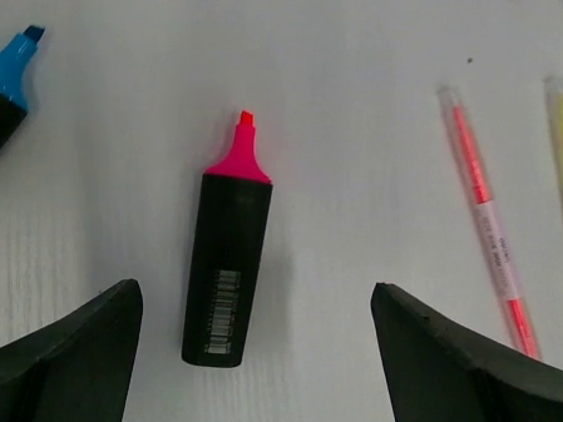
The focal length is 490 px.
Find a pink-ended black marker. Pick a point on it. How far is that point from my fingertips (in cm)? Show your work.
Where the fingertips would meet: at (261, 298), depth ≈ 14.9 cm
Pink-ended black marker: at (236, 189), depth ≈ 18.2 cm
Ahead = object depth - fingertip depth = 18.2 - 14.9 = 3.3 cm
Right of the fingertips ≈ -1.0 cm
Down from the fingertips ≈ -3.6 cm
Straight-line distance = √(ahead² + right² + down²) = √(3.3² + (-1.0)² + (-3.6)²) = 5.0 cm
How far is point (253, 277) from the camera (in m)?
0.189
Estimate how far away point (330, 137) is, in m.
0.207
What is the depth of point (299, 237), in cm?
20.4
